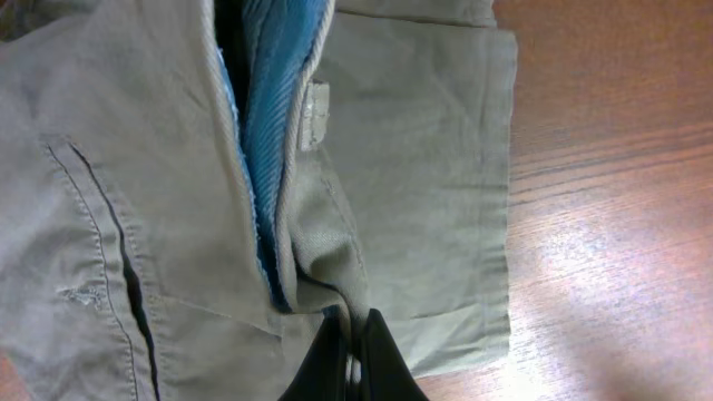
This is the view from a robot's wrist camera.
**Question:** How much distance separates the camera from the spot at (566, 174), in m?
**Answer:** approx. 0.278 m

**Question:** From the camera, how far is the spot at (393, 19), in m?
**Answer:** approx. 0.242 m

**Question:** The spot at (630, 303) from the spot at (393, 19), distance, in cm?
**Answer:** approx. 30.6 cm

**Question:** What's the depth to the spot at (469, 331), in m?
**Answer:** approx. 0.289 m

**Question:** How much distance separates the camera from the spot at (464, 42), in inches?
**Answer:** approx. 9.9 in

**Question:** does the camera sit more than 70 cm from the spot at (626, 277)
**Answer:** no

